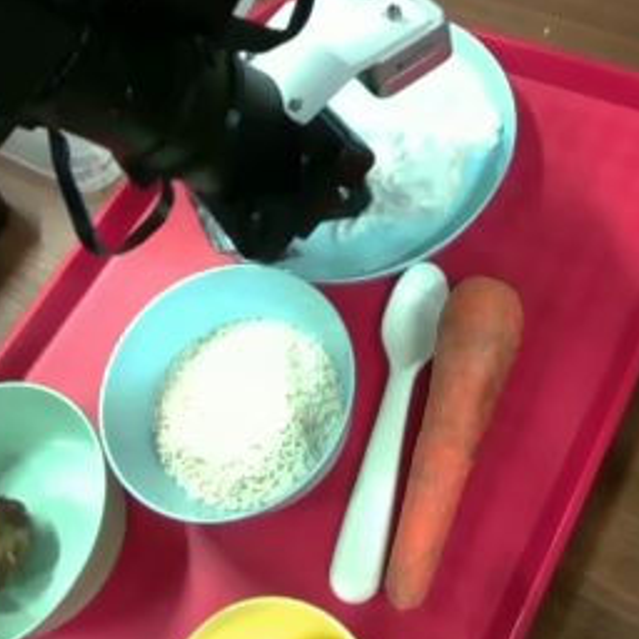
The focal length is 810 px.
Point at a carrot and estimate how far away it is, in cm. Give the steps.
Position in the image: (482, 318)
Edge pixels: (423, 600), (490, 280)
Span in pixels = sqrt((490 - 423)**2 + (600 - 280)**2) = 327 px
True span ~ 14.0 cm
Depth = focal length * true span / span in pixels = 810 * 14.0 / 327 = 34.7 cm
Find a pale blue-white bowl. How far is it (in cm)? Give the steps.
Position in the image: (233, 293)
Edge pixels: (101, 394), (353, 394)
Span in pixels = 353 - 101 = 252 px
True span ~ 11.6 cm
Depth = focal length * true span / span in pixels = 810 * 11.6 / 252 = 37.3 cm
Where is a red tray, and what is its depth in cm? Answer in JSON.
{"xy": [582, 233], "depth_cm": 40.8}
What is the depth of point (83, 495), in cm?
38.6
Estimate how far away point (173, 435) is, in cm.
38.4
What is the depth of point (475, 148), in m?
0.41
